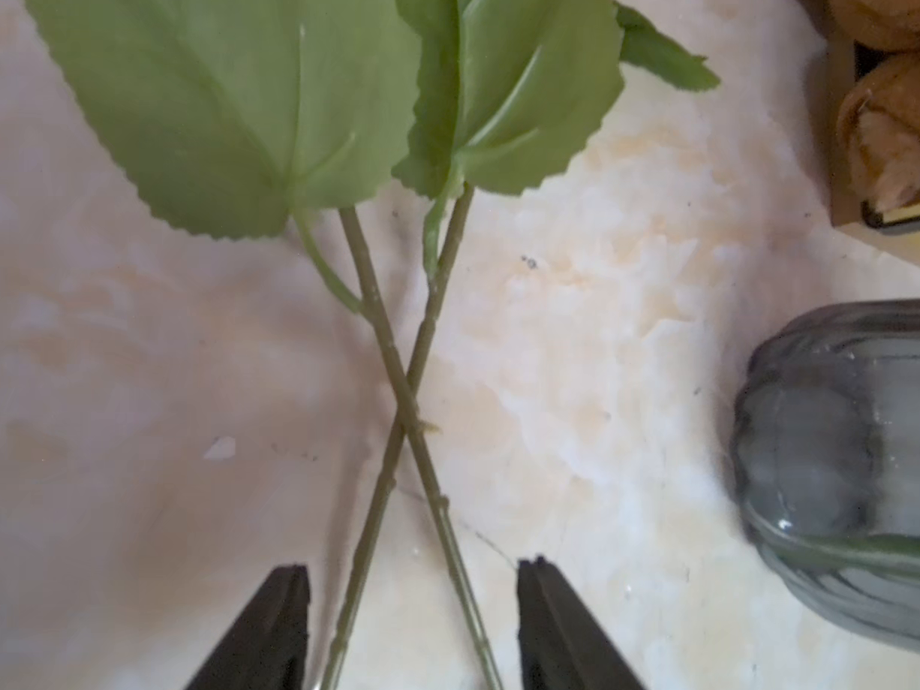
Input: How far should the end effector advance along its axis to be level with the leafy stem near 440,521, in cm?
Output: 3.1 cm
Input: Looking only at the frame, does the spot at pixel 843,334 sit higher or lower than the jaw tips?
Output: higher
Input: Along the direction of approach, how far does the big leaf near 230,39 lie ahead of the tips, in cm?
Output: 4.5 cm
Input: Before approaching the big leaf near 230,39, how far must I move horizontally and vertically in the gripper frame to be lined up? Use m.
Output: left 0.034 m, up 0.087 m
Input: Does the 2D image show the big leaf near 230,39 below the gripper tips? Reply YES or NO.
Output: NO
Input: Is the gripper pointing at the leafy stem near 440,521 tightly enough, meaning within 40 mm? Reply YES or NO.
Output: YES
